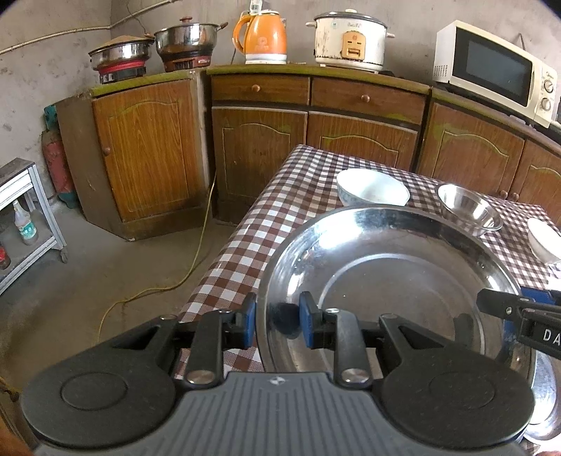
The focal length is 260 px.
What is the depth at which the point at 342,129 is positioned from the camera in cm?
78.3

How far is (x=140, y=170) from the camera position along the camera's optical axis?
0.890 m

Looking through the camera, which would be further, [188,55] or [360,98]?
[188,55]

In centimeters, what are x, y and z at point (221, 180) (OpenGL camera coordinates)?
(-24.7, 24.5, -106.5)

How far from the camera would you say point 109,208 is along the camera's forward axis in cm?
96.6

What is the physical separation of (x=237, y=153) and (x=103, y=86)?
59.2 centimetres

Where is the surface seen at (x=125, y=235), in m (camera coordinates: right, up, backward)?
(-0.690, 0.015, -1.026)

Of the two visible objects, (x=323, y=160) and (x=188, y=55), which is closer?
(x=323, y=160)

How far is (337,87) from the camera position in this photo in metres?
0.707

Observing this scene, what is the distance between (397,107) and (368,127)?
0.122 meters

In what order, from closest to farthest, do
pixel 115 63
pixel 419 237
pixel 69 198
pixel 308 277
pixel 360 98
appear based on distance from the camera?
1. pixel 308 277
2. pixel 419 237
3. pixel 360 98
4. pixel 115 63
5. pixel 69 198

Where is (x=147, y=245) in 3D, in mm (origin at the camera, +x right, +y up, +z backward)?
(-578, -32, -1036)

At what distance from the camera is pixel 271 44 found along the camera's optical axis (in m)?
0.773

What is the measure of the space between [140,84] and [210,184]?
531mm

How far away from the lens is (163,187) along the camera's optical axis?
973 mm

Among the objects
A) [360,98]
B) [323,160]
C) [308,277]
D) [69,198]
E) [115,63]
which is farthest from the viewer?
[69,198]

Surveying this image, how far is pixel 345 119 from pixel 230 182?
0.531 metres

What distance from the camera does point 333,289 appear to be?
0.181 m

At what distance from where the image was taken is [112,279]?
34.41 inches

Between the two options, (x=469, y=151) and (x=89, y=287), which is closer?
(x=469, y=151)

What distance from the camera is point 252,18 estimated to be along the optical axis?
73.9 centimetres

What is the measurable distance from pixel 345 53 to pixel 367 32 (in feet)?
0.399

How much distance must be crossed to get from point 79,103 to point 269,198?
0.896 metres
